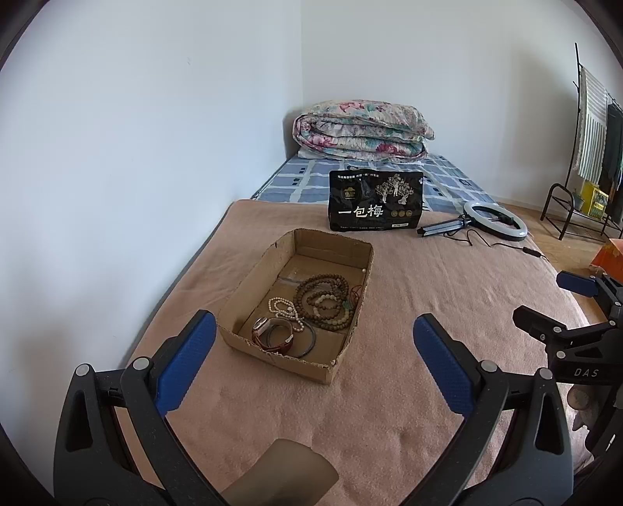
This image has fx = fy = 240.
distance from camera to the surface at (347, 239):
17.6 inches
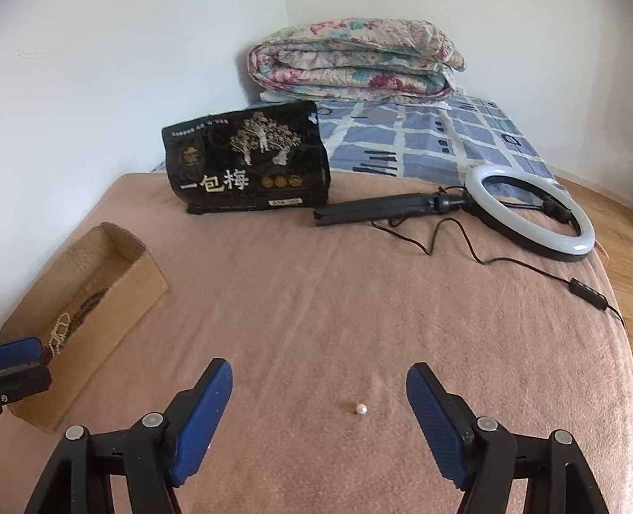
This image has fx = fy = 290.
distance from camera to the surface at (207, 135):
14.3 inches
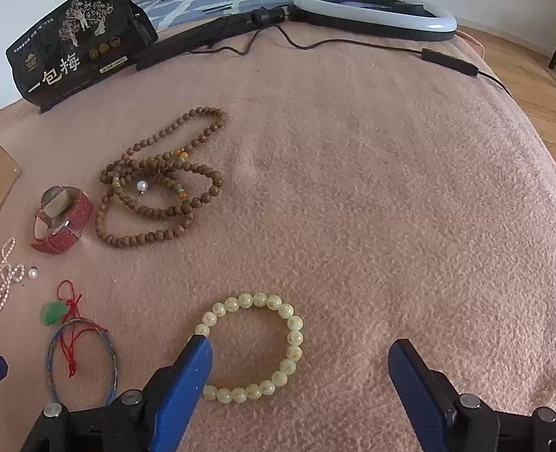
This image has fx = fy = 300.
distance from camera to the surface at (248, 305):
5.8 inches
